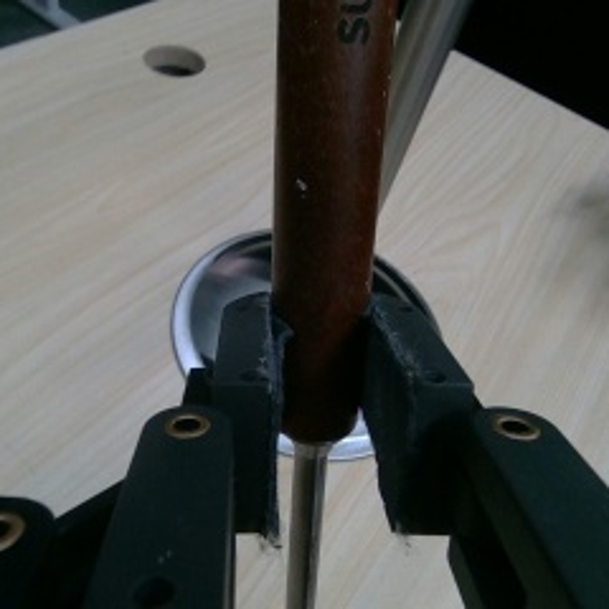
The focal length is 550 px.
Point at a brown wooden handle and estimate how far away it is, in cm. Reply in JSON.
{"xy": [333, 34], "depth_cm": 7.9}
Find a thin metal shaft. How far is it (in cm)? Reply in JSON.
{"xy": [310, 452], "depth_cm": 10.5}
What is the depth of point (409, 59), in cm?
16.8
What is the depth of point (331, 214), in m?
0.09
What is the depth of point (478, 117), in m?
0.48
